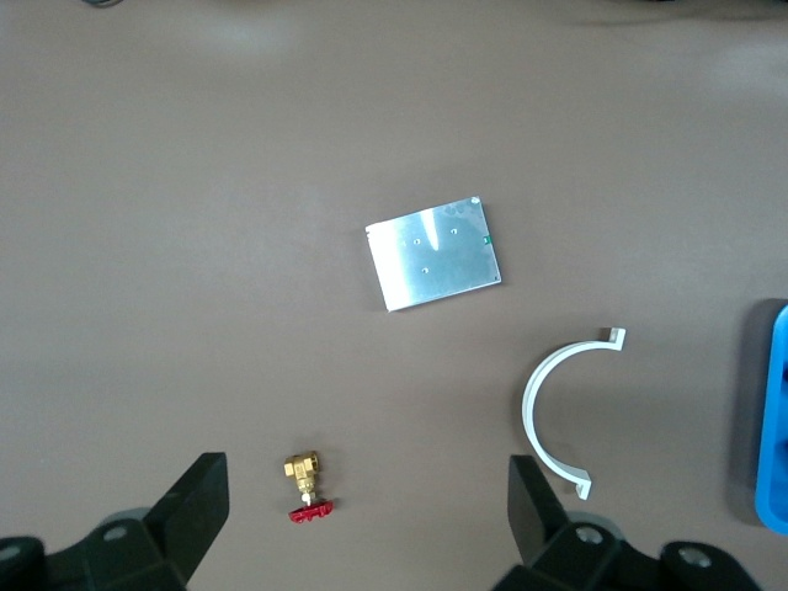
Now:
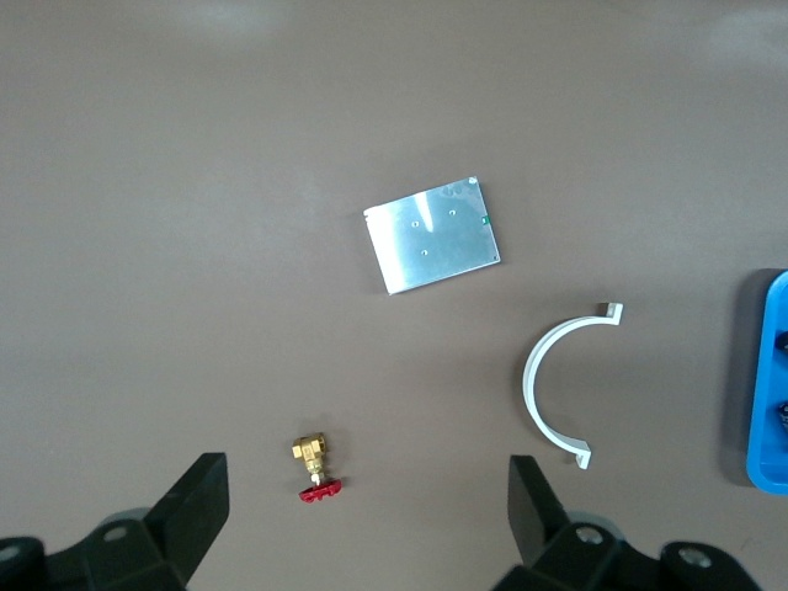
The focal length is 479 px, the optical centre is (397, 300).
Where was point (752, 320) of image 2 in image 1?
[760, 351]
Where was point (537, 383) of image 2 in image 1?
[536, 408]
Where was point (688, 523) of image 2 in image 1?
hidden
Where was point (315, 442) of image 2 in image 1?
[308, 460]
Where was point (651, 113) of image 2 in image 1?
[656, 140]
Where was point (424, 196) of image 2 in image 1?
[426, 214]
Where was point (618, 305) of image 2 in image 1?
[621, 331]
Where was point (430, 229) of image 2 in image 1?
[431, 247]
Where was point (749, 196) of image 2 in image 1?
[755, 224]
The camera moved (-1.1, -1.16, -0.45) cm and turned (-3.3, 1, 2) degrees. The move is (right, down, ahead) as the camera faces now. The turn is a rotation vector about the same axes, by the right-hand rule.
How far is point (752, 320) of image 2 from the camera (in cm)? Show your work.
In image 1: (760, 351)
Lens distortion: small
Without the rotation = (760, 351) rotated by (3.3, -1, -2) degrees = (747, 310)
Disparity in y = 310 - 320 = -10 px
Pixels from centre = 310 - 300 = 10 px
Depth = (focal length * move down - pixels from centre * move ahead) / disparity = (479 * (-1.16) - 10 * (-0.45)) / (-10) = (-555.64 - (-4.5)) / (-10) = -551.14 / (-10) = 55.1 cm
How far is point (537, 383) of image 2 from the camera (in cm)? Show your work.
In image 1: (536, 408)
Lens distortion: small
Without the rotation = (536, 408) rotated by (3.3, -1, -2) degrees = (529, 374)
Disparity in y = 374 - 383 = -9 px, too small to triangulate
Depth by eye: about 57.7 cm
